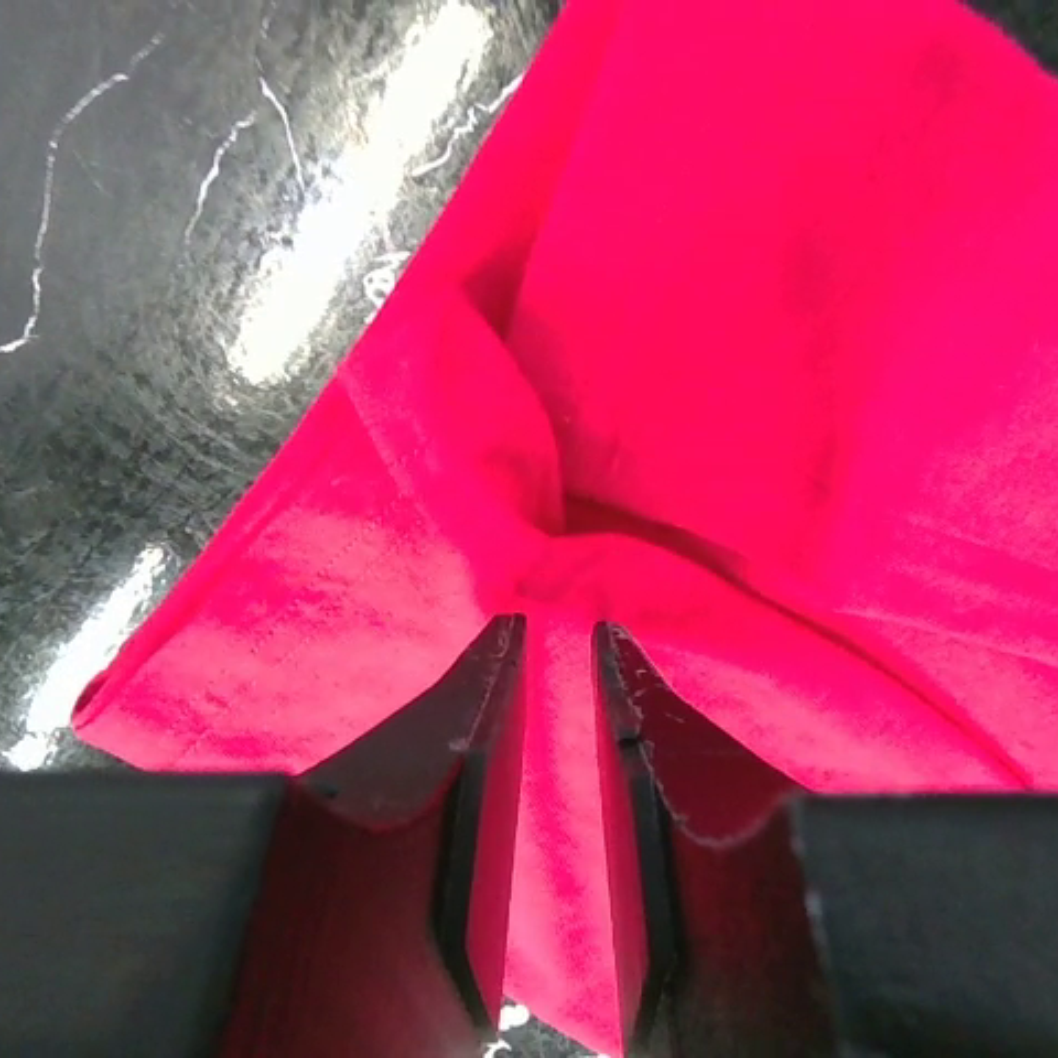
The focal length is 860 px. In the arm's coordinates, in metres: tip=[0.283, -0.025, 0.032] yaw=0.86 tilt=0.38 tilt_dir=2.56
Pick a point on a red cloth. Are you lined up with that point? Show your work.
Red cloth: at (810, 353)
Where the gripper would land: (562, 618)
Error right in the picture ≈ 0.039 m
Error up in the picture ≈ 0.048 m
Picture right, in the arm's axes = (cos(yaw), sin(yaw)) = (cos(0.86), sin(0.86)) = (0.652, 0.758)
Picture up, in the arm's axes = (-sin(yaw), cos(yaw)) = (-0.758, 0.652)
Move = error right * picture right + error up * picture up = 0.039 * (0.652, 0.758) + 0.048 * (-0.758, 0.652) = (-0.011, 0.061) m
Goal = tip + move = (0.283, -0.025) + (-0.011, 0.061) = (0.272, 0.036) m
Distance to move = sqrt((-0.011)^2 + 0.061^2) = 0.062 m
Lined up (within 0.02 m)? 0.062 >= 0.02, so no
